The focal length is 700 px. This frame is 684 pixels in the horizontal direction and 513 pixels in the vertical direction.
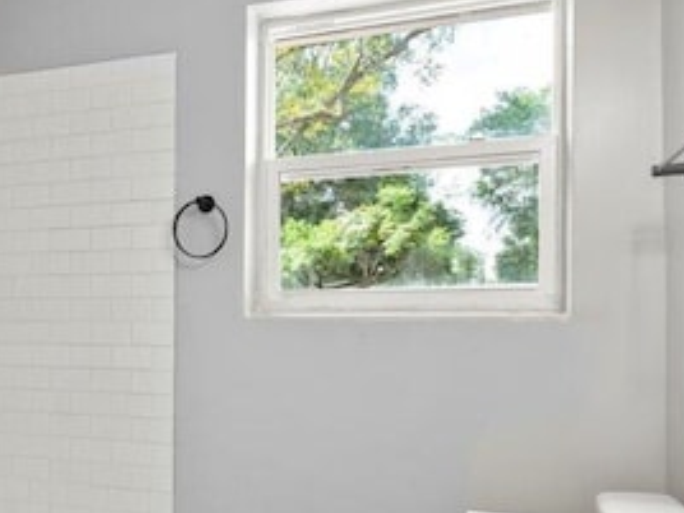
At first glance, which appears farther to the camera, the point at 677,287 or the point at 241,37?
the point at 241,37

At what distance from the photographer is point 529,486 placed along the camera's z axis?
202 centimetres

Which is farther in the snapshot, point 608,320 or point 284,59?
point 284,59

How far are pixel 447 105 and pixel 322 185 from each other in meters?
0.45

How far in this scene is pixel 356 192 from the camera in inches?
90.7

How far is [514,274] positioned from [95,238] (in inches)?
53.6

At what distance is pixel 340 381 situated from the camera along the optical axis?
2.13 meters

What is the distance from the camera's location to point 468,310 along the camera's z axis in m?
2.15

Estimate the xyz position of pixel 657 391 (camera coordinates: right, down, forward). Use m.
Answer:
(0.83, 0.38, 2.01)

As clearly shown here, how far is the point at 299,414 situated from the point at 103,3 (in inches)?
61.8

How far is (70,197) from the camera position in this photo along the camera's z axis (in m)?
2.35

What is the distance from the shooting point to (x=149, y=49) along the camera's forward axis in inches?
93.1

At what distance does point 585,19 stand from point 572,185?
46 cm

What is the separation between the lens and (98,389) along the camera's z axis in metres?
2.25

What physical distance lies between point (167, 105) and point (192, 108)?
0.30 ft

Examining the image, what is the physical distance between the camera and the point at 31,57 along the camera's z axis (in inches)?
96.6

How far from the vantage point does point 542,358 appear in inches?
81.3

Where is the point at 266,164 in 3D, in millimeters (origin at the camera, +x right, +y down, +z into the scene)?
(-269, -297, 2342)

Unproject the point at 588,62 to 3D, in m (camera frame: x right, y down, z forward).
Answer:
(0.66, -0.53, 2.14)

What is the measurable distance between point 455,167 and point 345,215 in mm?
362
